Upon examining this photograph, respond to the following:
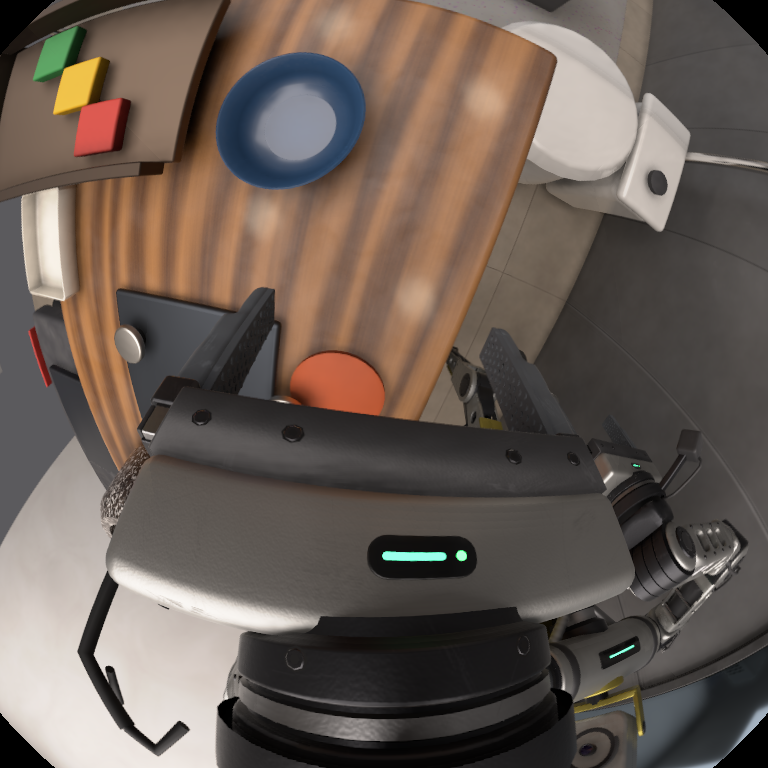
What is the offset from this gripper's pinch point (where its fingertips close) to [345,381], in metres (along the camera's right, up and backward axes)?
(-0.042, -0.028, -0.180)

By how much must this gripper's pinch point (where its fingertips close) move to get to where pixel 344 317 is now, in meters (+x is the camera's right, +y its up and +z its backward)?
(-0.040, 0.036, -0.148)

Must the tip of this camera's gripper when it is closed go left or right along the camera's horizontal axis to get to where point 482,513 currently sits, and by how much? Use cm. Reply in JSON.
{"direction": "right", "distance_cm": 1.9}

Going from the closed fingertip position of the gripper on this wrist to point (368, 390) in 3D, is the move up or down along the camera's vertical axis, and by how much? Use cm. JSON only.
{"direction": "down", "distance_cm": 3.8}

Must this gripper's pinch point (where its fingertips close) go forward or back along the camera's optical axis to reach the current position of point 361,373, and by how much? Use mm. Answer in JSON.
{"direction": "forward", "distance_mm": 173}

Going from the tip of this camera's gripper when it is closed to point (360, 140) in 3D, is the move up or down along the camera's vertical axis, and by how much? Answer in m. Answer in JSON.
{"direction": "up", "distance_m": 0.176}

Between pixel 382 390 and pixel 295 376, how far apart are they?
9.8cm

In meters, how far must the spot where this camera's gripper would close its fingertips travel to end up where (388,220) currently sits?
0.147

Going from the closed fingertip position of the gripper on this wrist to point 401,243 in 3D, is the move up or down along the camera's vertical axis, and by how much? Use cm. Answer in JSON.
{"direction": "up", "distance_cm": 9.6}

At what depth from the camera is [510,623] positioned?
0.035 meters

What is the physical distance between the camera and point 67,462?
1170 millimetres

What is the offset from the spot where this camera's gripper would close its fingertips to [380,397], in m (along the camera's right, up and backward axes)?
(-0.004, -0.046, -0.191)

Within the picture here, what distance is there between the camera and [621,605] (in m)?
0.497

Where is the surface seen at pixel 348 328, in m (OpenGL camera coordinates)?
(-0.036, 0.056, -0.304)

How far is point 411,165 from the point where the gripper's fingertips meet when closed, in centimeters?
16.9

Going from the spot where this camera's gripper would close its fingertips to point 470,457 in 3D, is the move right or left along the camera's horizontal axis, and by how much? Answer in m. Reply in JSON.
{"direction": "right", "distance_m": 0.019}

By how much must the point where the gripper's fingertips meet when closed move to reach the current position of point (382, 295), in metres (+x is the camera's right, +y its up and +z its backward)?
(-0.002, 0.054, -0.134)

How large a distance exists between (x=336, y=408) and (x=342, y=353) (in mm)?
72

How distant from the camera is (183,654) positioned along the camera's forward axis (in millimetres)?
757

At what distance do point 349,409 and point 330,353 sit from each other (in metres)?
0.074
